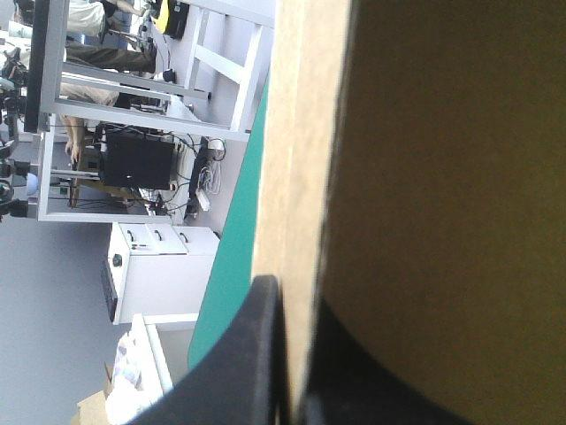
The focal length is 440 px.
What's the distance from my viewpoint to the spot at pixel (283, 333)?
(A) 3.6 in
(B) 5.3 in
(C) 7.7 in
A
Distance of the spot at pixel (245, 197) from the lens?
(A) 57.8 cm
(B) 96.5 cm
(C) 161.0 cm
A
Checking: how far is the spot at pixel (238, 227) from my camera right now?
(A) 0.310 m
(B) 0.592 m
B
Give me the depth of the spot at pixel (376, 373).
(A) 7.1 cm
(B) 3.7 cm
A
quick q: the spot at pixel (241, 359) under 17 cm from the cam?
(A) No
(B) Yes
B
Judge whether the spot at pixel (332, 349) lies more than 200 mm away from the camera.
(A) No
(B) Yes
A
